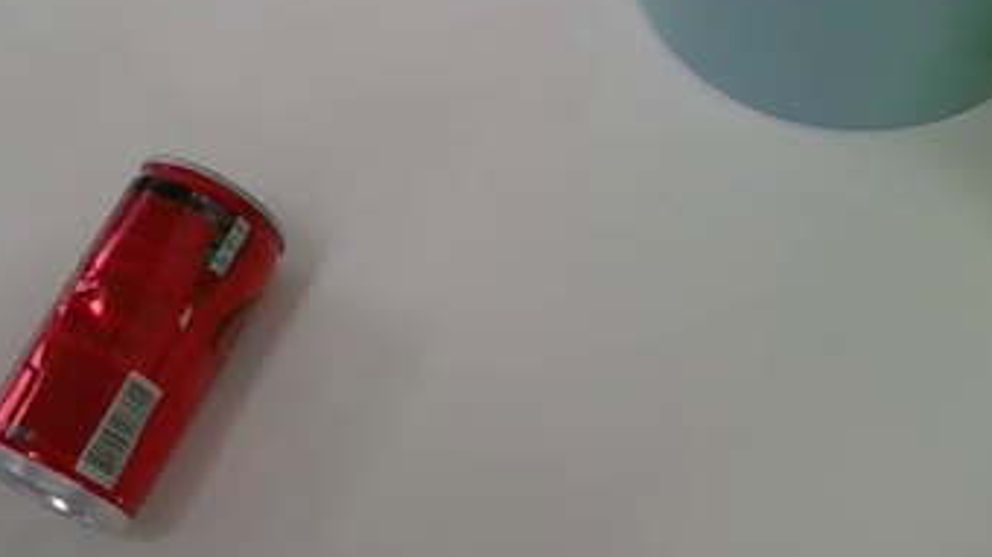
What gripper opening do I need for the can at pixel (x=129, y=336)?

52 mm

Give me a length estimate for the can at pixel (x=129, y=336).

106 mm

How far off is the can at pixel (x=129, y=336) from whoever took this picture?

325 mm

